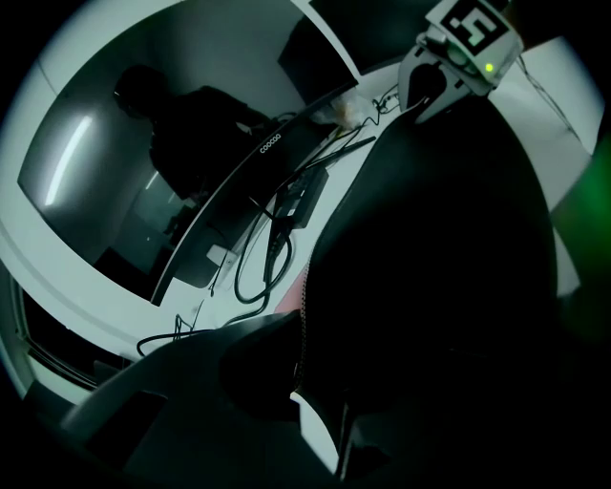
camera range to the spot at pixel 331,132: 357 millimetres
depth to the spot at pixel 205,214: 173 millimetres
depth of the spot at pixel 229,269: 284 millimetres
Distance (the spot at pixel 287,199, the spot at pixel 229,269): 195 millimetres
farthest of the spot at pixel 193,209 and the spot at pixel 209,277: The spot at pixel 209,277
the spot at pixel 287,199 distance from viewpoint: 231 millimetres
viewer distance to the spot at pixel 266,114: 172 millimetres
distance from the spot at pixel 205,214 to the spot at pixel 266,114: 176 millimetres
